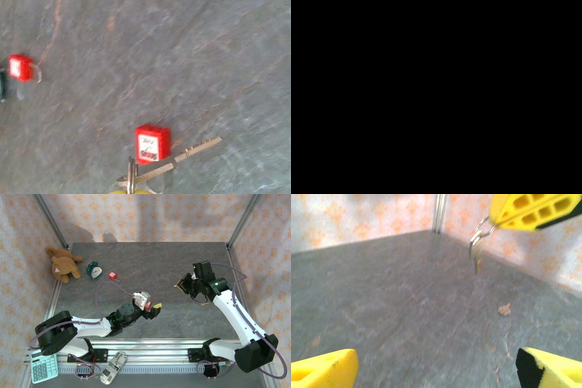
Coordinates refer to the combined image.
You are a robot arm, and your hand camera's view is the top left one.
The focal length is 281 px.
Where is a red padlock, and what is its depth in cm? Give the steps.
Position in the image: (152, 143)
Endpoints: (152, 125), (152, 161)
Apparent size = 161 − 125 = 36 px
Actual size ≈ 4.3 cm
Depth = focal length × actual size / apparent size = 281 × 4.3 / 36 = 33.6 cm
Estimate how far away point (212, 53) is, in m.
0.279
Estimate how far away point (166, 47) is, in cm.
31.1
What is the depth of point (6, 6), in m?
0.511
